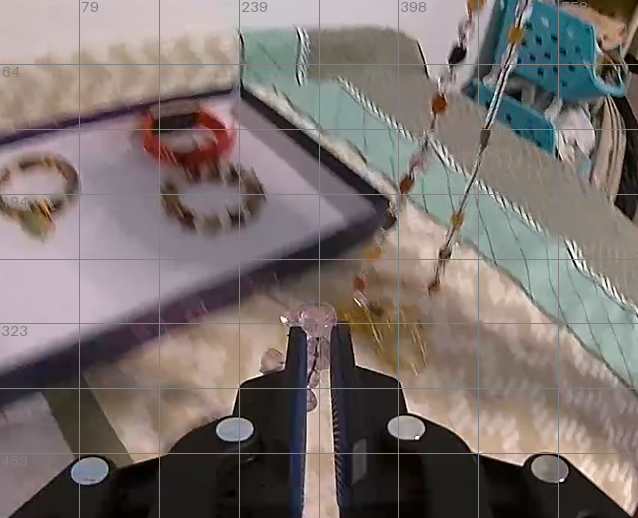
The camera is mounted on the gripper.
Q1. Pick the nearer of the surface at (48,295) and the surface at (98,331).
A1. The surface at (98,331).

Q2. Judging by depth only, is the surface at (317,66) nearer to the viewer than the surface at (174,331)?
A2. No.

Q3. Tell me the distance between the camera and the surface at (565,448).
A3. 8.9 inches.

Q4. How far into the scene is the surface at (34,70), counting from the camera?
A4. 12.4 inches.

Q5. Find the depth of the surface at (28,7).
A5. 11.4 inches.

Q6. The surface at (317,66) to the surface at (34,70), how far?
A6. 13.4 inches.

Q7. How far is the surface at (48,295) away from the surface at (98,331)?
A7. 2.4 inches.

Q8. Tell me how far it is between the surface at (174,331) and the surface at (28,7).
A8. 12.0 inches.

